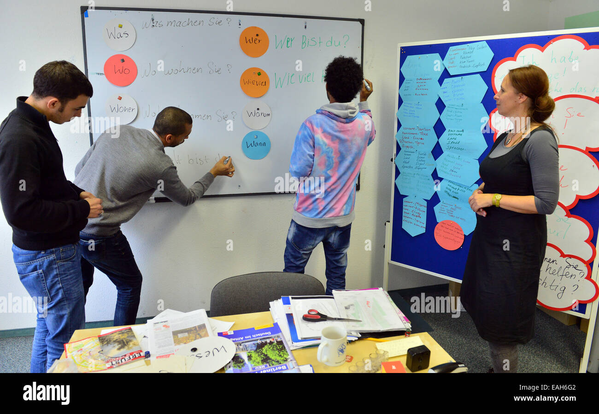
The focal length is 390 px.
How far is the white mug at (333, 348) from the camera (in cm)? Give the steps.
Opposite edges: (332, 325), (332, 366)
Real span ≈ 12.1 cm
Span in pixels = 366 - 325 = 41 px
Depth = focal length * real span / span in pixels = 390 * 12.1 / 41 = 115.1 cm
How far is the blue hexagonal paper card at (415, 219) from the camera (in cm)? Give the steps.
Opposite edges: (415, 196), (413, 236)
Real span ≈ 27.3 cm
Span in pixels = sqrt((415 - 413)^2 + (236 - 196)^2) = 40 px
Depth = focal length * real span / span in pixels = 390 * 27.3 / 40 = 266.2 cm
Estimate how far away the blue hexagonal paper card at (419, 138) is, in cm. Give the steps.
Opposite edges: (395, 136), (437, 139)
Real span ≈ 27.6 cm
Span in pixels = sqrt((437 - 395)^2 + (139 - 136)^2) = 42 px
Depth = focal length * real span / span in pixels = 390 * 27.6 / 42 = 256.3 cm
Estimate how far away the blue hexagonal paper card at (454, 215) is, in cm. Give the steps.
Opposite edges: (435, 217), (476, 217)
Real span ≈ 25.3 cm
Span in pixels = 476 - 435 = 41 px
Depth = focal length * real span / span in pixels = 390 * 25.3 / 41 = 240.7 cm
